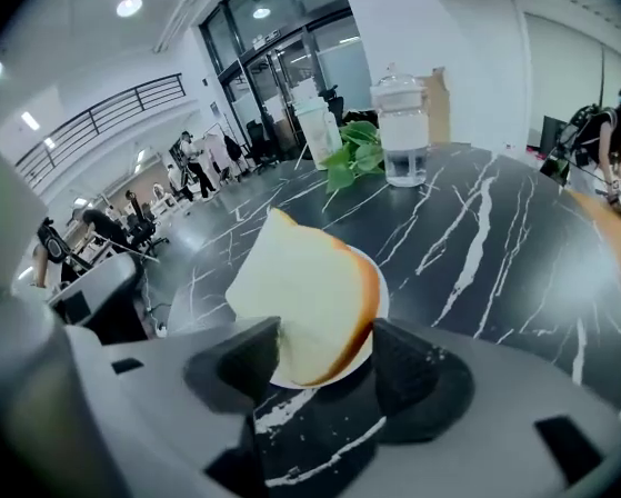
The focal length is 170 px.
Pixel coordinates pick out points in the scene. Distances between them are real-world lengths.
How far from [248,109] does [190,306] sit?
4.53 meters

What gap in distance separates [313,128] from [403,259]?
391 mm

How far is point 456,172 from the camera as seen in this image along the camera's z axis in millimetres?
244

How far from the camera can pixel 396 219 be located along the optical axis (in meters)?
0.21

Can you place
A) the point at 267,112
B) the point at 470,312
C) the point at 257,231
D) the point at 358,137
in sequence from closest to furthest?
the point at 470,312 → the point at 257,231 → the point at 358,137 → the point at 267,112

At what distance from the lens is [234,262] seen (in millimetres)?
264

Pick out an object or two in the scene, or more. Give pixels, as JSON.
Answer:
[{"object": "small white round plate", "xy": [382, 287]}]

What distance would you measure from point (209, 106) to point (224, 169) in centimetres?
170.6

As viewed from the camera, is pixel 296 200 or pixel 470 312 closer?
pixel 470 312

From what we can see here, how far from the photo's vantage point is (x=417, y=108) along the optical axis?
0.550ft

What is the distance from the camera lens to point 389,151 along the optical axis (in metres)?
0.23

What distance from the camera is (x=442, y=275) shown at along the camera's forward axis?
0.14 meters

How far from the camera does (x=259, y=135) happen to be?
337.2 centimetres

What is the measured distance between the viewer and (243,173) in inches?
152.27

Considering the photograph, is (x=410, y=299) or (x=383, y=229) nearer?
(x=410, y=299)

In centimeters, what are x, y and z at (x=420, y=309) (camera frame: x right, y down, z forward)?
(9.3, 5.3, 12.4)

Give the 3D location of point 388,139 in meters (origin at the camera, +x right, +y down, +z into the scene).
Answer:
(0.124, -0.175, 0.221)

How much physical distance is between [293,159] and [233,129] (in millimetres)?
1749
